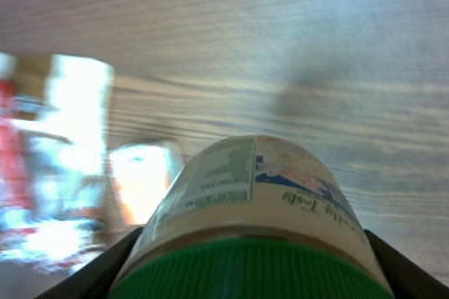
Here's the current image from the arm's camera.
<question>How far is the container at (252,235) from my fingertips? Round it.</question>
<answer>The gap from the gripper tips to the container at (252,235) is around 4 cm.</answer>
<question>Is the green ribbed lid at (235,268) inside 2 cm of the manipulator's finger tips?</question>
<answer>nope</answer>
